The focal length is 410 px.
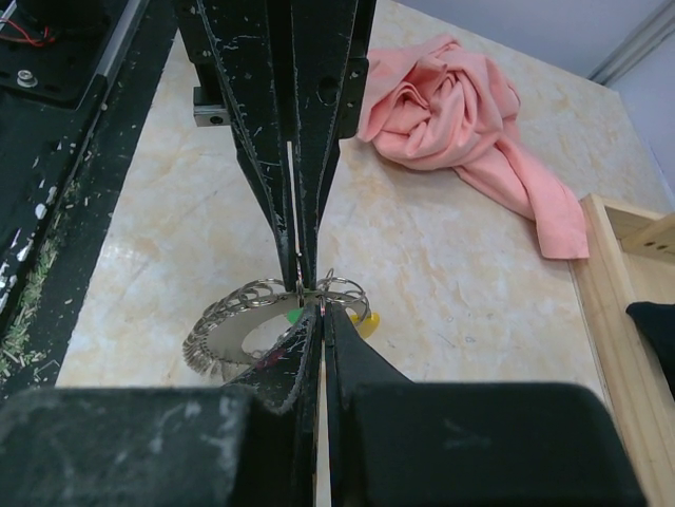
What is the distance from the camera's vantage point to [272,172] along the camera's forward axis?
154 mm

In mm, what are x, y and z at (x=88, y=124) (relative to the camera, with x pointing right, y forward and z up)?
(-208, 341, 111)

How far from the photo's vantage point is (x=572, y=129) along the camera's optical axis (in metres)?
0.609

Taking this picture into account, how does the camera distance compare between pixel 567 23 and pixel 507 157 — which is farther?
pixel 567 23

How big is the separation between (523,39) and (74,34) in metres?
0.670

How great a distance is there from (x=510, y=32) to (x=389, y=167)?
17.62 inches

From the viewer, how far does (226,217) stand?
0.343 meters

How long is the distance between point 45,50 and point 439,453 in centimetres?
43.8

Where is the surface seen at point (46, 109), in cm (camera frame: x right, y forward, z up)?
(-23.3, 32.7, 11.8)

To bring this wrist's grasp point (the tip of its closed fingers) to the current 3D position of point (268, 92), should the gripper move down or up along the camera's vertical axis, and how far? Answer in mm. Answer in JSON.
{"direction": "up", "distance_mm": 76}

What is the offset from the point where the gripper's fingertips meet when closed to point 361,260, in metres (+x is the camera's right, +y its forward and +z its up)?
(0.025, 0.221, 0.017)

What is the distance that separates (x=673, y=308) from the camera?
338mm

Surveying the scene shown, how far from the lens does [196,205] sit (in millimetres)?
339

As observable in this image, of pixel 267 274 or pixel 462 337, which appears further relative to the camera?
pixel 462 337

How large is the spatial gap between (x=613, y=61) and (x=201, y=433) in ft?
3.029

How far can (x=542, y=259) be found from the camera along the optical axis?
0.455 meters

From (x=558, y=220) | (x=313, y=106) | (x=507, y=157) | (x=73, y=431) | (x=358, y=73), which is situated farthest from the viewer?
(x=507, y=157)

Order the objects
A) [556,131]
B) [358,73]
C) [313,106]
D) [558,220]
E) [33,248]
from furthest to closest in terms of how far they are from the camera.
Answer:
[556,131]
[558,220]
[33,248]
[358,73]
[313,106]

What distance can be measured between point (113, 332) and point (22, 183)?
0.131 meters

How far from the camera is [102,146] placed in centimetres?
35.1

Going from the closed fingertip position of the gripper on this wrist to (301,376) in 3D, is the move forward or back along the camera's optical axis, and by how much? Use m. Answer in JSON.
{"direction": "back", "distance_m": 0.066}

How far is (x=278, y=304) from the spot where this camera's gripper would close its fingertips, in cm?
4.1

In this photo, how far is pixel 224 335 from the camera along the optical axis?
0.685ft

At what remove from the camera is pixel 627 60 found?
709mm

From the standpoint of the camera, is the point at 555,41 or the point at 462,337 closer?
the point at 462,337

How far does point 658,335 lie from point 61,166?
0.505 meters

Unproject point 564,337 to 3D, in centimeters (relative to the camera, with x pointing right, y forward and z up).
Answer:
(22.9, 41.3, -8.1)
